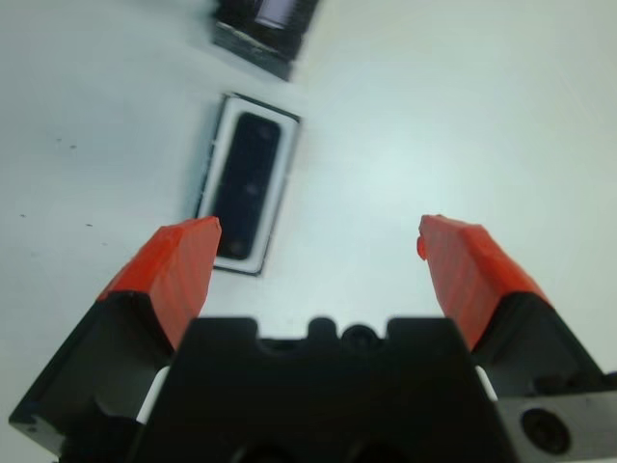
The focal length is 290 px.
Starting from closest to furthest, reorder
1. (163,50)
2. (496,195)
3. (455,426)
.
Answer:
(455,426)
(163,50)
(496,195)

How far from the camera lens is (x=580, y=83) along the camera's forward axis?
10.32 inches

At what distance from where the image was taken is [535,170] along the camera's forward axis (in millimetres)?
265

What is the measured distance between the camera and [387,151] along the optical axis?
22.0 centimetres

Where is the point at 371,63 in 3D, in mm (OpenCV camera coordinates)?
(39, -133, 205)

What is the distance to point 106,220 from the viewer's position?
17.8 centimetres

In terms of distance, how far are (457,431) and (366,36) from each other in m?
0.238

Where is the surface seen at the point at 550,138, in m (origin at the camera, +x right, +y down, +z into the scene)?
(0.216, -0.103, 0.264)

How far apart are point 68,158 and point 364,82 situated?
0.197 m

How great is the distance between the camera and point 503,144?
250mm

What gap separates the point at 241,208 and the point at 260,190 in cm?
1.7

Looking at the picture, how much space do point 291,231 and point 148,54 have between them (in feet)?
0.452

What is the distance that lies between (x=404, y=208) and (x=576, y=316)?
251mm

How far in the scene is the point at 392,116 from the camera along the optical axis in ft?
0.711

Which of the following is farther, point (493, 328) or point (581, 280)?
point (581, 280)

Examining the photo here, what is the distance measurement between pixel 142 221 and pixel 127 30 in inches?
4.40

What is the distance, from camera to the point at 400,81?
0.701ft

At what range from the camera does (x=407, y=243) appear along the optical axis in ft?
0.784

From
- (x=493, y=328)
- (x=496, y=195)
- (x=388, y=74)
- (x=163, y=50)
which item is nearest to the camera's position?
(x=493, y=328)

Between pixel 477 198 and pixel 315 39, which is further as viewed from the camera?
pixel 477 198

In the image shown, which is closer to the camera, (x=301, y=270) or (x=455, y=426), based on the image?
(x=455, y=426)

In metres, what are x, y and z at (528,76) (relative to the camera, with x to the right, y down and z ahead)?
(0.183, -0.150, 0.245)

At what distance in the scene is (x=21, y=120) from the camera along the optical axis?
158 mm
